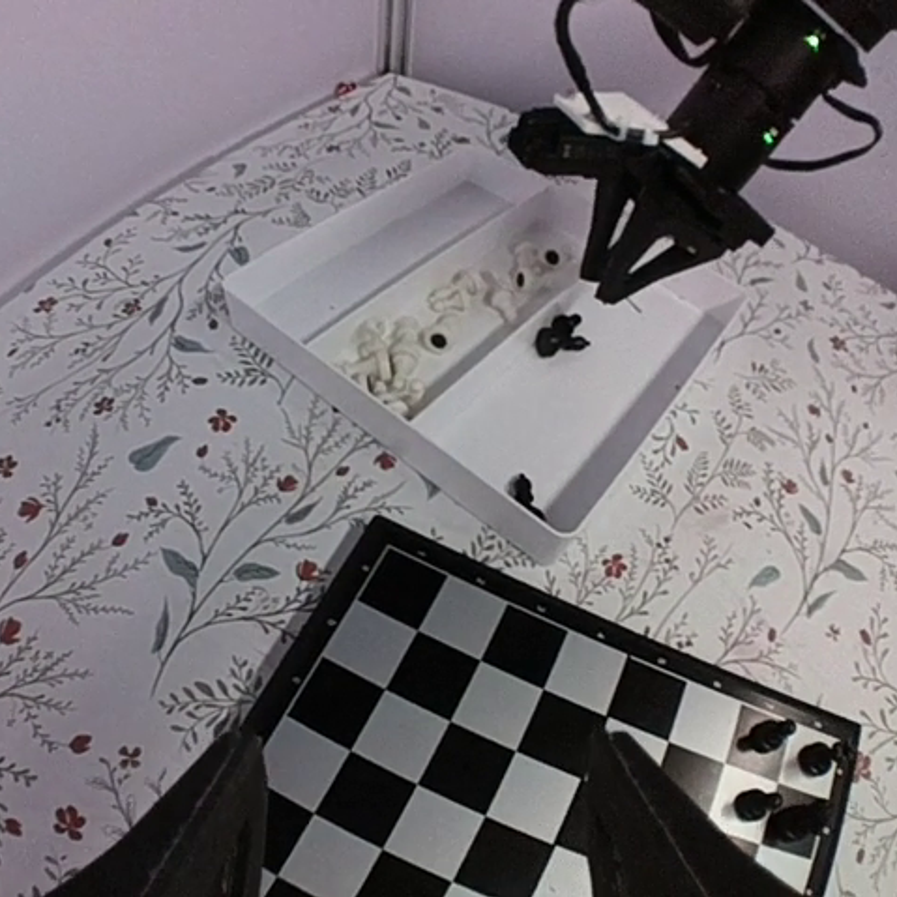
How far off are the gripper fingertips from the board @ (506, 748)? No need to be exact. Approximately 180 mm
